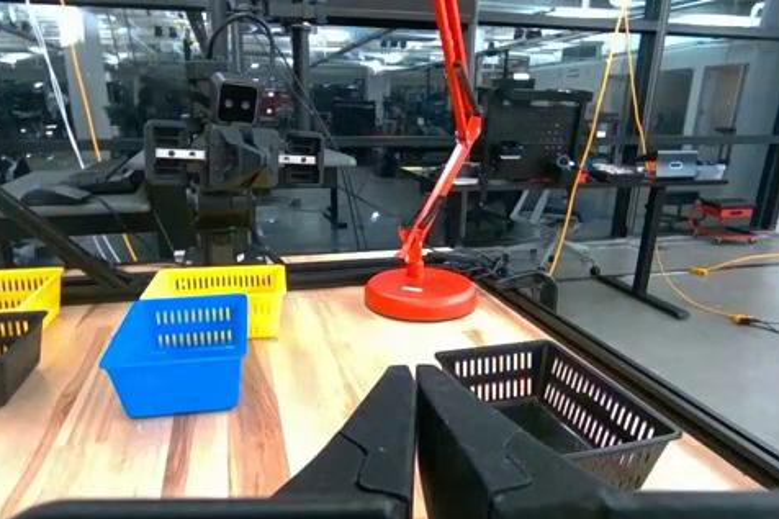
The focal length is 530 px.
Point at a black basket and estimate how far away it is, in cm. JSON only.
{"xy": [532, 382], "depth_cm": 47.9}
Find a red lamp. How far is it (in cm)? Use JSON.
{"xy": [413, 293], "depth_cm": 68.1}
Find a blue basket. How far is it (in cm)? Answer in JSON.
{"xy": [187, 374], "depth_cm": 43.5}
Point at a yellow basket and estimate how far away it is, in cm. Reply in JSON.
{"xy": [261, 280], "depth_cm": 66.9}
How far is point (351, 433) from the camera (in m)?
0.073
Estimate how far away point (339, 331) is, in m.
0.631
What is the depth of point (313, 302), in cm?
72.1
